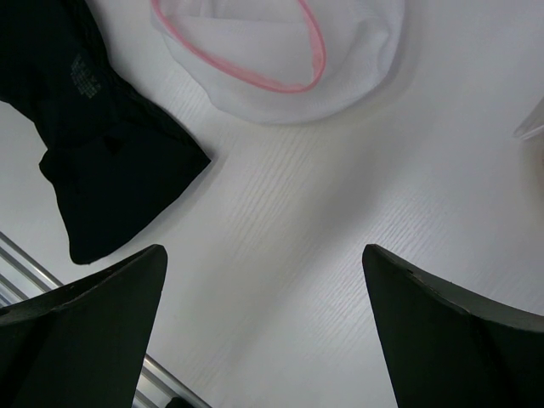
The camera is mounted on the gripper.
<question>Depth-wise, point (42, 226) or point (245, 279): which comes first?</question>
<answer>Between point (42, 226) and point (245, 279), the one more in the foreground is point (245, 279).</answer>
<question>How far away from the viewer does point (156, 73) sit? Report lengths in inches. A rough figure will do.</question>
<answer>Point (156, 73) is at a depth of 12 inches.</answer>
<question>depth of point (293, 87)
Report lengths in inches. A rough figure will do.</question>
<answer>The estimated depth of point (293, 87) from the camera is 10 inches.</answer>
<question>Find the depth of point (53, 305). Report lengths in inches. A rough figure will do.</question>
<answer>Seen from the camera, point (53, 305) lies at a depth of 3 inches.</answer>
<question>What's the distance between point (245, 279) and point (293, 87)? Report lengths in inches. A rough figure will do.</question>
<answer>The actual distance between point (245, 279) and point (293, 87) is close to 7 inches.</answer>
